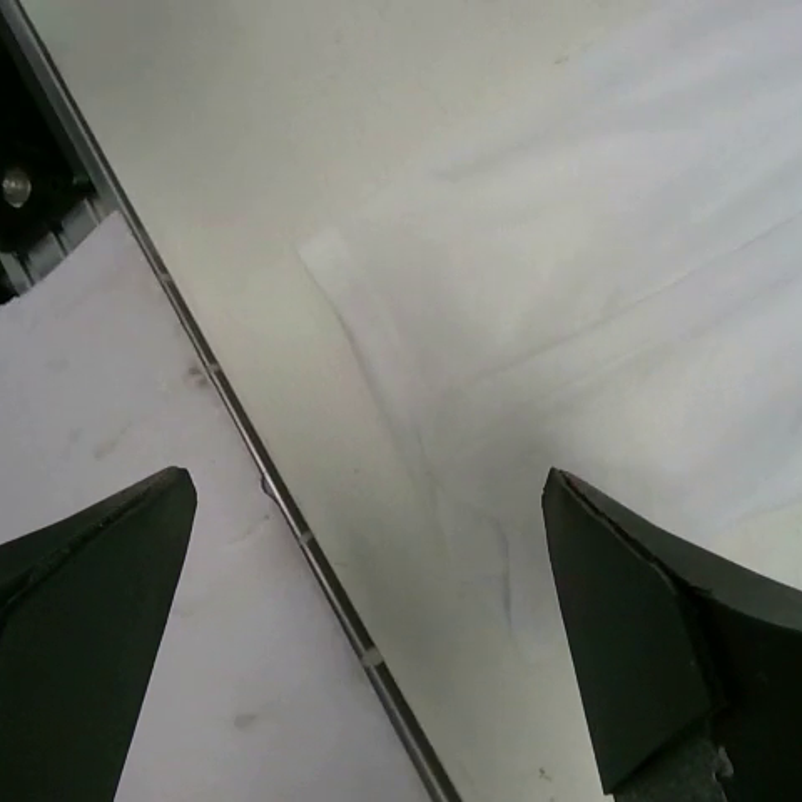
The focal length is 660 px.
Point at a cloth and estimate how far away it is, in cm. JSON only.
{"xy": [652, 291], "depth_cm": 25.2}
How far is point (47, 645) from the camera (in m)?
0.088
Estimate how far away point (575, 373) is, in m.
0.266
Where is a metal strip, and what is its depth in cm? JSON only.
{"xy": [29, 34], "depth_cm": 34.1}
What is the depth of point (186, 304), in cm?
32.9
